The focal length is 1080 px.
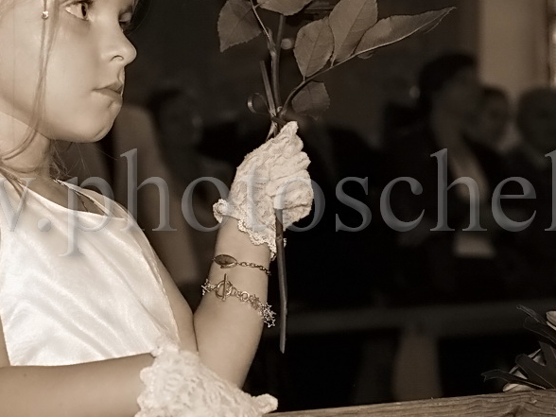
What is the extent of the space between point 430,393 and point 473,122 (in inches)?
45.0

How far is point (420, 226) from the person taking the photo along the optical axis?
4.30 meters

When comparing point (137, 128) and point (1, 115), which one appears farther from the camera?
point (137, 128)

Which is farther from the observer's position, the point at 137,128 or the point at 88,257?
the point at 137,128

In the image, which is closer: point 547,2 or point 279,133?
point 279,133

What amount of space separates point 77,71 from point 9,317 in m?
0.28

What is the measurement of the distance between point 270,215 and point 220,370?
188 millimetres

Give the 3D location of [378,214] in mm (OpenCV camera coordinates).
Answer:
(399, 22, 4292)

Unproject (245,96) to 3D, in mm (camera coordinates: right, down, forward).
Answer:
(-123, -420, 4043)

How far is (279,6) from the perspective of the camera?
3.86 feet

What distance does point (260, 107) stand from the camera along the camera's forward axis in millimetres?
1189

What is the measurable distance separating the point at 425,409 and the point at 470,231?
3405 mm

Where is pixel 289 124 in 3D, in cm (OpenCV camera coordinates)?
(1, -10, 127)

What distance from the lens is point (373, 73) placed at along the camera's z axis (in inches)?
177

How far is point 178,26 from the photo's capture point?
157 inches

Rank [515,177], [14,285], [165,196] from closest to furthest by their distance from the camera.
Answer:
1. [14,285]
2. [165,196]
3. [515,177]

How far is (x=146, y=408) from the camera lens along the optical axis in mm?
891

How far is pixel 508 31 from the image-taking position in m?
4.50

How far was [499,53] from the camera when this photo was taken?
449cm

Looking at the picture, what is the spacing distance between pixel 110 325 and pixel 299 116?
13.1 inches

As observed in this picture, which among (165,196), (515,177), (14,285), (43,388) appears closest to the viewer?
(43,388)

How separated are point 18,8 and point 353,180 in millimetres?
3142

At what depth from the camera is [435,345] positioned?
4.14 m
